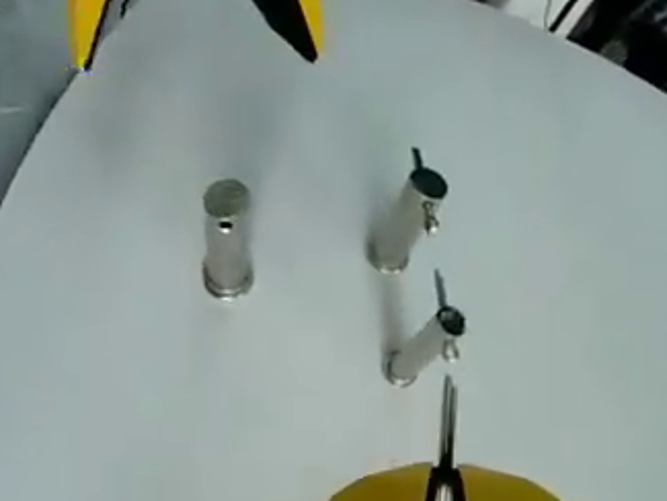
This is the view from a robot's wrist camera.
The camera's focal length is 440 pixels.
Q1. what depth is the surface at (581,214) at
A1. 315 millimetres

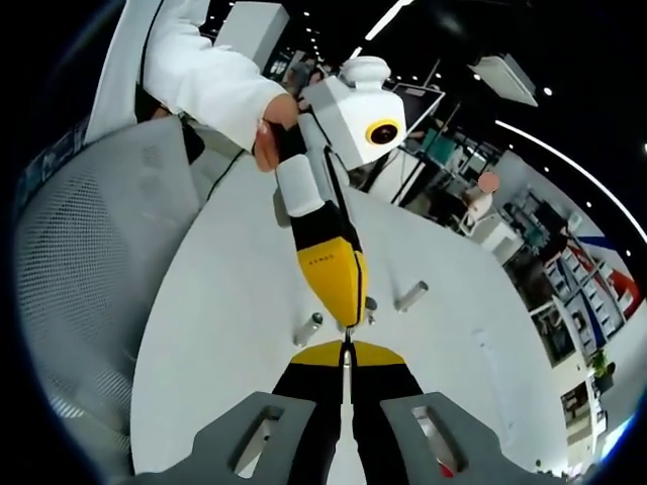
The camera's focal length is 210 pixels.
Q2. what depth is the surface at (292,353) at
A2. 218 millimetres

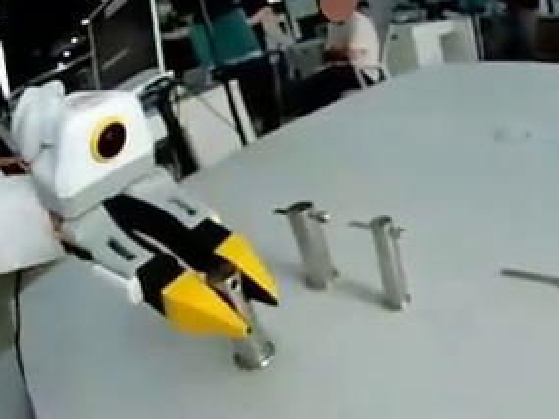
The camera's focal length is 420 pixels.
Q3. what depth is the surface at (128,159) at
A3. 248 millimetres

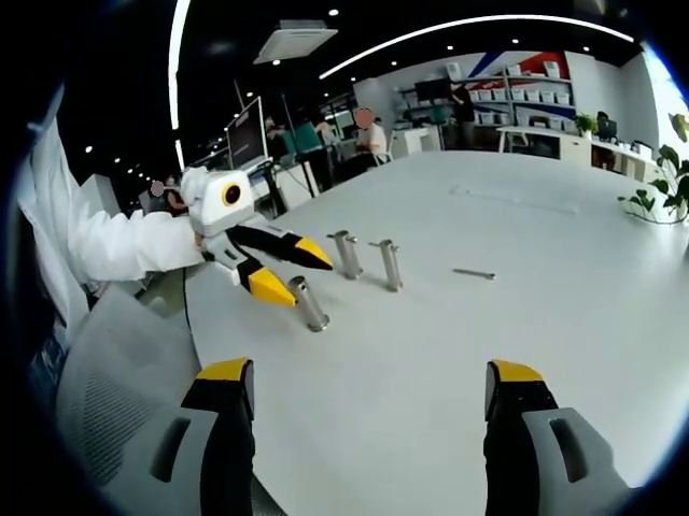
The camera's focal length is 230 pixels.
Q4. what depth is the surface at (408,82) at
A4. 4179 millimetres

